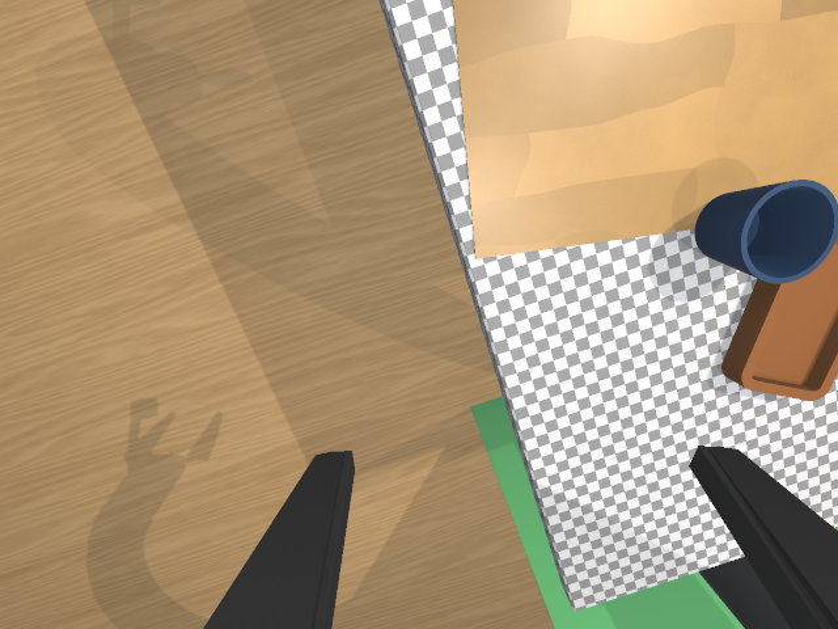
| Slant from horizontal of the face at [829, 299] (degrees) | 0° |
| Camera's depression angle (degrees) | 74° |
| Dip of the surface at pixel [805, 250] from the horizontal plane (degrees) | 82° |
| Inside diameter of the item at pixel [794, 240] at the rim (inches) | 1.8 inches |
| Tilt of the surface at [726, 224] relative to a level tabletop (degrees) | 82° |
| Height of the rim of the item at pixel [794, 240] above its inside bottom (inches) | 1.6 inches |
